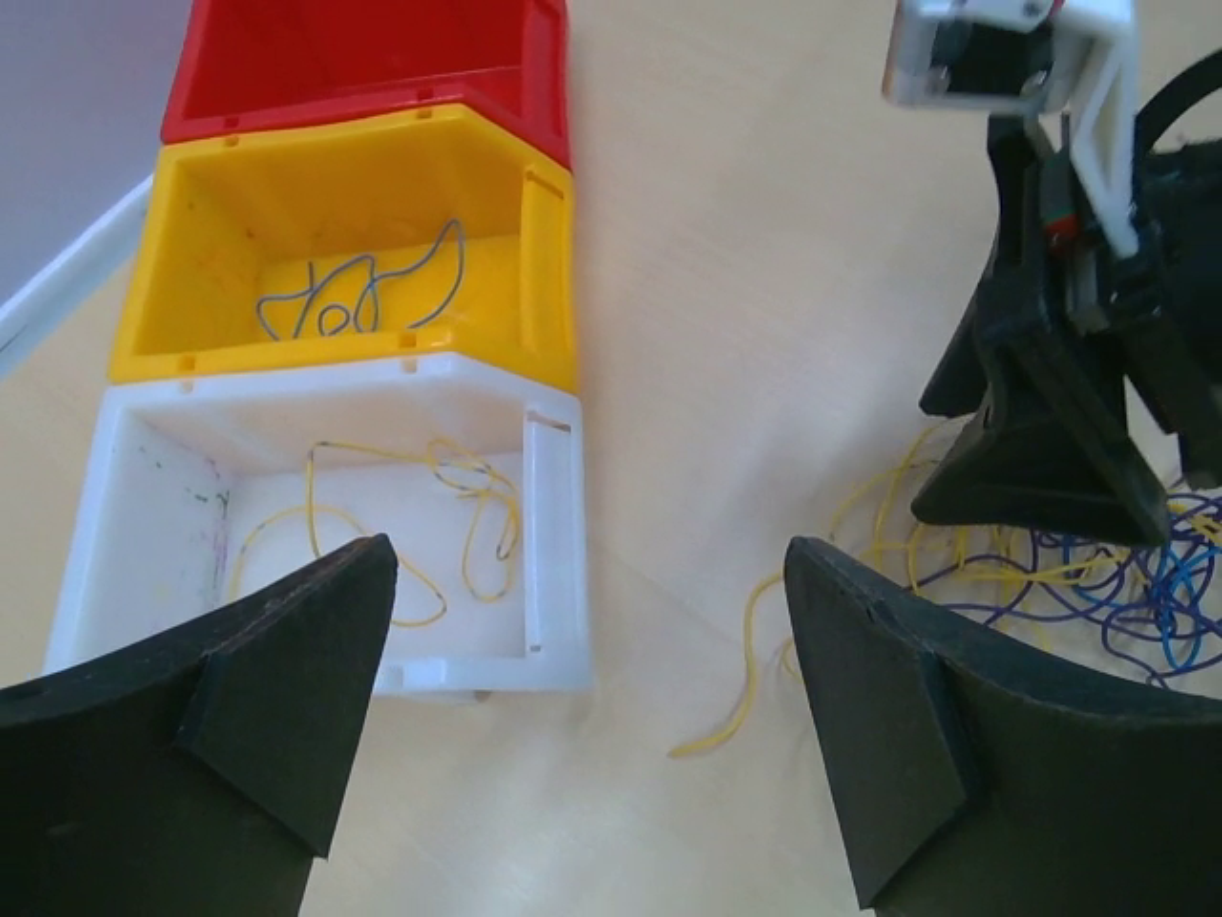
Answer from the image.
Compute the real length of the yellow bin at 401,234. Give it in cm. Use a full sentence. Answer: The physical length of the yellow bin at 401,234 comes to roughly 18.0cm.
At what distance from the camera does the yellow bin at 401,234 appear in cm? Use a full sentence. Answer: By my estimate, the yellow bin at 401,234 is 37.7cm from the camera.
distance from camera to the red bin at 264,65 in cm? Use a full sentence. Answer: The distance from the camera to the red bin at 264,65 is 39.2cm.
